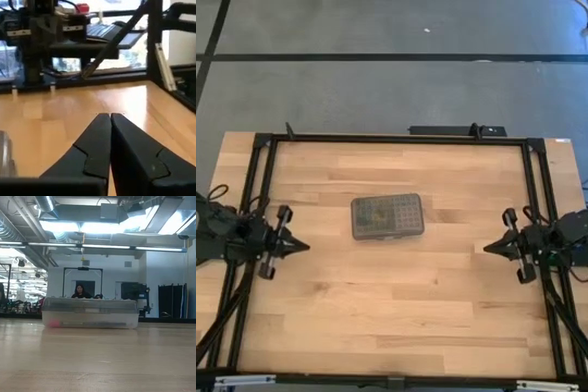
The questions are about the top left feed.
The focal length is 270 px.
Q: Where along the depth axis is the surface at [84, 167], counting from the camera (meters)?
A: Approximately 0.064m.
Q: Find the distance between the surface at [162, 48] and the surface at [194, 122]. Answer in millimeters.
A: Roughly 303mm.
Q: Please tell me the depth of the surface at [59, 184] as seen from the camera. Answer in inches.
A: Roughly 1.4in.
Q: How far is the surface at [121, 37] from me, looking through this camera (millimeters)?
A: I'd say 765mm.
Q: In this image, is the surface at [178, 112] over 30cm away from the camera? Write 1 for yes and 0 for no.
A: 1
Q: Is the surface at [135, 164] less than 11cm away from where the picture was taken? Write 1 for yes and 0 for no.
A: 1
